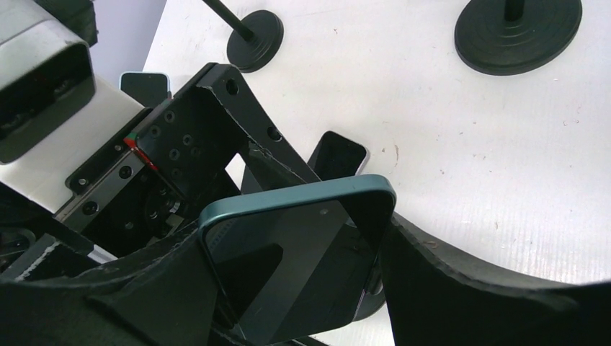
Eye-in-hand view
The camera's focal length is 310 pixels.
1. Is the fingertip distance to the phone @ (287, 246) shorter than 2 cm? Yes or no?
no
